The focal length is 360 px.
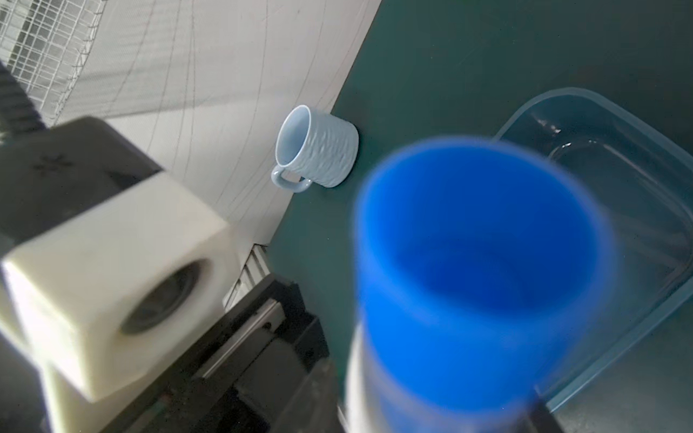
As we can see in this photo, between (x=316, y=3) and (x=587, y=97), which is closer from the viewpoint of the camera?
(x=587, y=97)

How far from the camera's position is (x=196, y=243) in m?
0.081

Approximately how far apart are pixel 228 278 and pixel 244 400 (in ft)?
0.109

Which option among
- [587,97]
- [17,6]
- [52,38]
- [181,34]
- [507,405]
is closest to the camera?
[507,405]

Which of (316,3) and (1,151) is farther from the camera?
(316,3)

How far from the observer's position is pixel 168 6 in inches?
20.36

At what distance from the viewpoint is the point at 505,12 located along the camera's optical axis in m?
0.388

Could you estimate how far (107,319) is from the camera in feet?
0.244

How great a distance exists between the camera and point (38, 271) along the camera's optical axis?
0.073 metres

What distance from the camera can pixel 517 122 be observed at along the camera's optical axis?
0.885ft

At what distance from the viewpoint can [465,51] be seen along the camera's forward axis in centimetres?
42.4

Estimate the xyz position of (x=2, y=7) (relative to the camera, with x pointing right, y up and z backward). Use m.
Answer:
(-0.368, 0.216, -0.444)

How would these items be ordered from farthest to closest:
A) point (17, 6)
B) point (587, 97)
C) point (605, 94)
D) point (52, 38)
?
point (52, 38), point (17, 6), point (605, 94), point (587, 97)

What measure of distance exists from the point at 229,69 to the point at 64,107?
0.205 m

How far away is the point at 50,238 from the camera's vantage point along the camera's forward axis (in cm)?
7.6

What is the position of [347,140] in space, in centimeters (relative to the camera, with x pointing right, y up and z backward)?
(0.6, 10.8, -53.7)

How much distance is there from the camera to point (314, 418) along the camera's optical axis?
8.7 centimetres

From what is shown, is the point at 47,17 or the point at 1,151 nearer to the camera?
the point at 1,151

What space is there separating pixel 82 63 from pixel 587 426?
2.140 ft

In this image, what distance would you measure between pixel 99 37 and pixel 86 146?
0.528 m

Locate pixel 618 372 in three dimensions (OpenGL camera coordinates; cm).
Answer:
(19.3, -10.4, -24.1)

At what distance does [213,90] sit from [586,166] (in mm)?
529

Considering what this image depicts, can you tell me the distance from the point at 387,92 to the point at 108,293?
1.659 feet
